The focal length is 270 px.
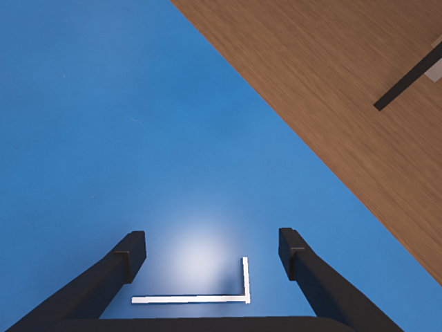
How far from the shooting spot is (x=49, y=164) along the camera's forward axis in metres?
0.222

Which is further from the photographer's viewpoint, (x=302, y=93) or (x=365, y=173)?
(x=302, y=93)

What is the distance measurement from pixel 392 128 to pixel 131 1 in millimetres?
1883

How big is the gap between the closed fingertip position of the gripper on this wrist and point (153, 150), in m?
0.125

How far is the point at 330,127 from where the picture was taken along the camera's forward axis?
5.311 ft

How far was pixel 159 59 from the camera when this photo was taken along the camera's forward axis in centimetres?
30.8

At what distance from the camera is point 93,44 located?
11.64 inches

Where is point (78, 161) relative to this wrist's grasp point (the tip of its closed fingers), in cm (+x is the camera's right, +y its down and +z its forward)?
(-11.6, -4.9, 7.1)

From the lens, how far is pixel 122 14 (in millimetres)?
330

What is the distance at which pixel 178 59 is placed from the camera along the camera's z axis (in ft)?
1.038

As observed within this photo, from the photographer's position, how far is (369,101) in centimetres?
182.9

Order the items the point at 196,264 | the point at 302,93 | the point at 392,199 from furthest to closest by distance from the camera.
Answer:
the point at 302,93 > the point at 392,199 > the point at 196,264

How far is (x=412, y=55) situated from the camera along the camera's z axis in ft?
7.472

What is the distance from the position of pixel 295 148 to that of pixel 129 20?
0.253m

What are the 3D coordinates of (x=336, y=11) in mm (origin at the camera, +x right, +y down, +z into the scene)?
(1006, -1342, 2330)

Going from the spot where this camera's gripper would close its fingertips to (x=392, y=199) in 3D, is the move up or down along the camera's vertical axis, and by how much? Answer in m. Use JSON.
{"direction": "down", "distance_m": 0.141}

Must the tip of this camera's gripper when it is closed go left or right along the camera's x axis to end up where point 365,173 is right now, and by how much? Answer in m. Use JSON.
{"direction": "right", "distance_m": 0.820}

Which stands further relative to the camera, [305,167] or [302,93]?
[302,93]

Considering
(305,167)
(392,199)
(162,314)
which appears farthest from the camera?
(392,199)

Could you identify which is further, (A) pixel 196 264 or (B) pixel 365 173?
(B) pixel 365 173

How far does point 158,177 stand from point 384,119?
1.938 meters

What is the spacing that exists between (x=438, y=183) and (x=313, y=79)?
38.98 inches

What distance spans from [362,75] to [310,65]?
42.0cm

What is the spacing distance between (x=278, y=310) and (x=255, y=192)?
0.329 ft

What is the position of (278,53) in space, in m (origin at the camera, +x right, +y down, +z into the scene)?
(0.397, -0.773, 1.846)

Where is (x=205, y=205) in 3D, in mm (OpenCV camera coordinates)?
(-14, 35, 237)

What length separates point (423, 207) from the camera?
58.80 inches
